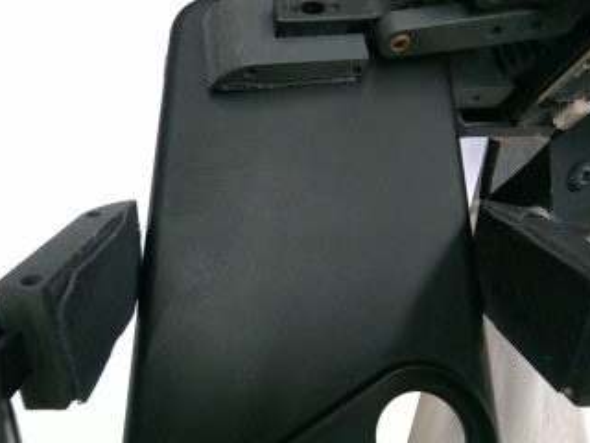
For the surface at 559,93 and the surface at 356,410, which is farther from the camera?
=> surface at 559,93
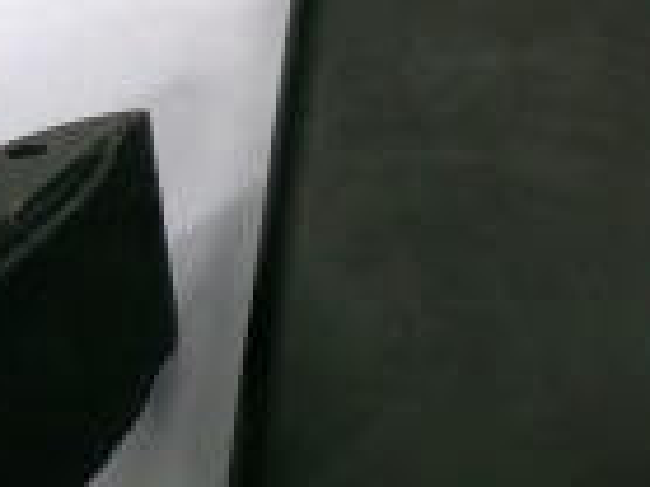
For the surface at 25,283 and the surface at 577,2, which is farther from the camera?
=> surface at 577,2
